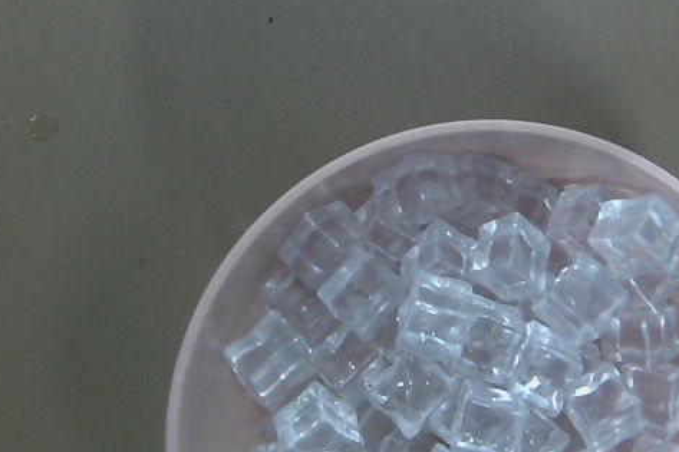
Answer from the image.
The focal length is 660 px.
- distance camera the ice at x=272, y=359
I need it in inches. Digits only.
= 9.4
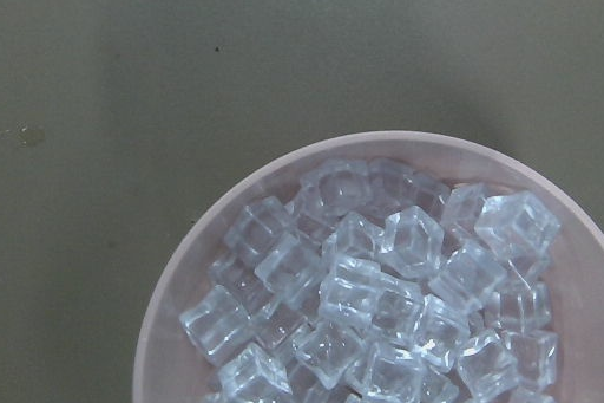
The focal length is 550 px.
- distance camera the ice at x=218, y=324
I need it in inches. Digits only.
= 9.5
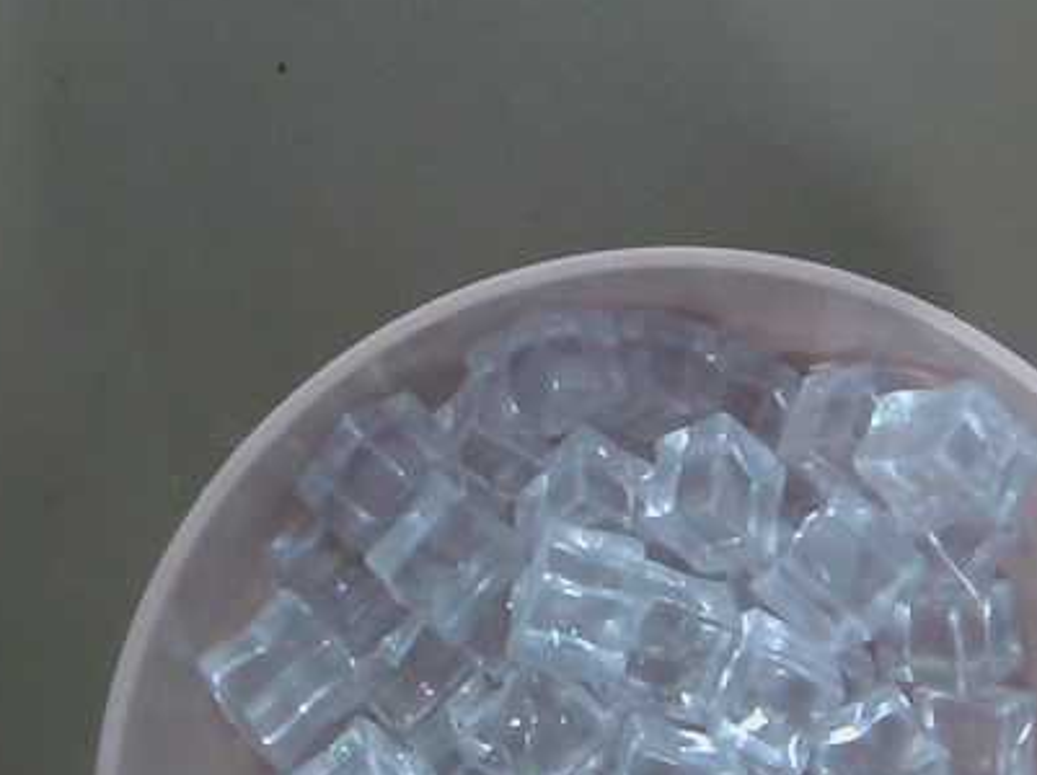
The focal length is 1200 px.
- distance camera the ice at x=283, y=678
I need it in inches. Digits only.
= 9.4
